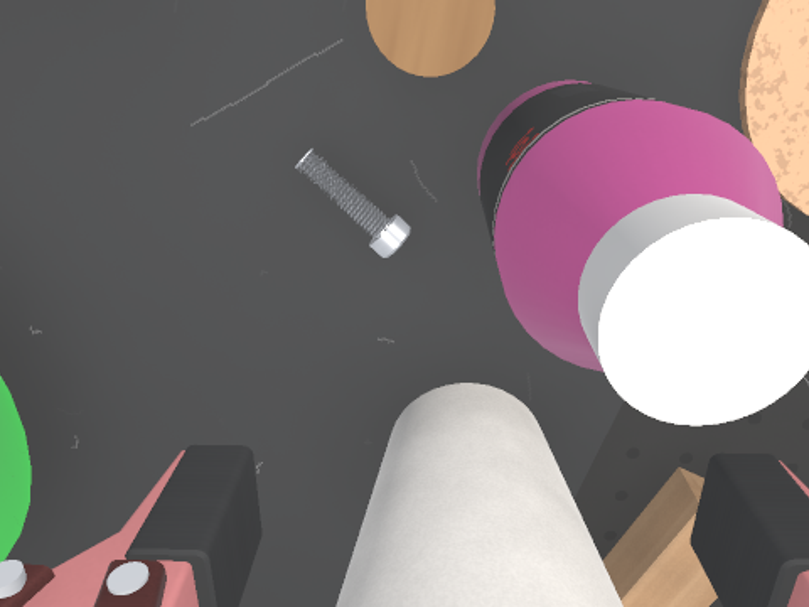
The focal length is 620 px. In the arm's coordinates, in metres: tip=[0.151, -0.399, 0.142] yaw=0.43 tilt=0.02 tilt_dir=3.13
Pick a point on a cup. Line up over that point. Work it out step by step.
Cup: at (472, 513)
Spot straight below the gripper: (461, 285)
Gap right in the image ≈ 0.001 m
Gap up in the image ≈ -0.028 m
Image right, in the arm's axes = (cos(yaw), sin(yaw)) = (cos(0.43), sin(0.43)) = (0.909, 0.417)
Image up, in the arm's axes = (-sin(yaw), cos(yaw)) = (-0.417, 0.909)
Move = gap right · image right + gap up · image up = 0.001 · (0.909, 0.417) + (-0.028) · (-0.417, 0.909) = (0.013, -0.025) m
Goal = tip + move = (0.151, -0.399) + (0.013, -0.025) = (0.164, -0.424) m
Distance to move = √(0.013² + (-0.025)²) = 0.028 m
Lined up to begin with (within 0.02 m)? 0.028 ≥ 0.02, so no
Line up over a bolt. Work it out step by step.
Bolt: at (358, 206)
Spot straight below the gripper: (461, 285)
Gap right in the image ≈ -0.031 m
Gap up in the image ≈ 0.026 m
Image right, in the arm's axes = (cos(yaw), sin(yaw)) = (cos(0.43), sin(0.43)) = (0.909, 0.417)
Image up, in the arm's axes = (-sin(yaw), cos(yaw)) = (-0.417, 0.909)
Move = gap right · image right + gap up · image up = -0.031 · (0.909, 0.417) + 0.026 · (-0.417, 0.909) = (-0.039, 0.011) m
Goal = tip + move = (0.151, -0.399) + (-0.039, 0.011) = (0.112, -0.388) m
Distance to move = √((-0.039)² + 0.011²) = 0.041 m
Lined up to begin with (within 0.02 m)? 0.041 ≥ 0.02, so no
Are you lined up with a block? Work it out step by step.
Block: at (663, 552)
Spot straight below the gripper: (461, 285)
Gap right in the image ≈ 0.071 m
Gap up in the image ≈ -0.087 m
Image right, in the arm's axes = (cos(yaw), sin(yaw)) = (cos(0.43), sin(0.43)) = (0.909, 0.417)
Image up, in the arm's axes = (-sin(yaw), cos(yaw)) = (-0.417, 0.909)
Move = gap right · image right + gap up · image up = 0.071 · (0.909, 0.417) + (-0.087) · (-0.417, 0.909) = (0.101, -0.049) m
Goal = tip + move = (0.151, -0.399) + (0.101, -0.049) = (0.252, -0.448) m
Distance to move = √(0.101² + (-0.049)²) = 0.112 m
Lined up (within 0.02 m)? 0.112 ≥ 0.02, so no
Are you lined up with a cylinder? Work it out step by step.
Cylinder: at (430, 32)
Spot straight below the gripper: (461, 285)
Gap right in the image ≈ -0.011 m
Gap up in the image ≈ 0.073 m
Image right, in the arm's axes = (cos(yaw), sin(yaw)) = (cos(0.43), sin(0.43)) = (0.909, 0.417)
Image up, in the arm's axes = (-sin(yaw), cos(yaw)) = (-0.417, 0.909)
Move = gap right · image right + gap up · image up = -0.011 · (0.909, 0.417) + 0.073 · (-0.417, 0.909) = (-0.040, 0.062) m
Goal = tip + move = (0.151, -0.399) + (-0.040, 0.062) = (0.111, -0.337) m
Distance to move = √((-0.040)² + 0.062²) = 0.074 m
Lined up (within 0.02 m)? 0.074 ≥ 0.02, so no
